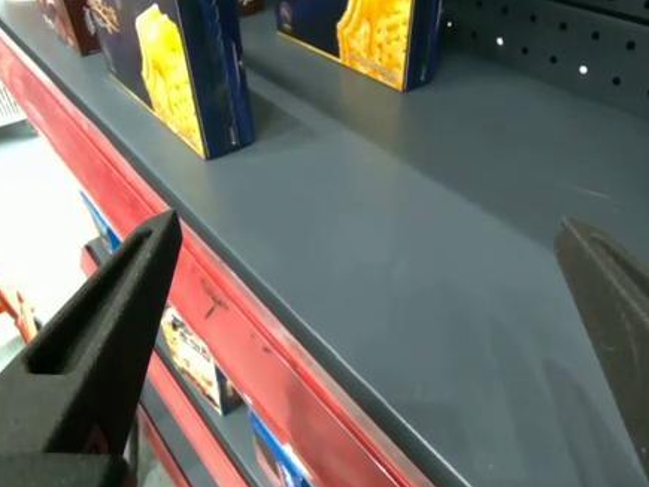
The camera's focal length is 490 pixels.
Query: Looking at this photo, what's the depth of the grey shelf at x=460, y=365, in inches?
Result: Around 7.5 in.
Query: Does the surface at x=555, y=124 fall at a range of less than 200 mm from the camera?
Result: No
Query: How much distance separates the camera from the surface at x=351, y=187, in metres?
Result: Looks like 0.276 m.
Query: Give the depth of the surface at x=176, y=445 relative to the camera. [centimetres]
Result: Looks like 87.2 cm.
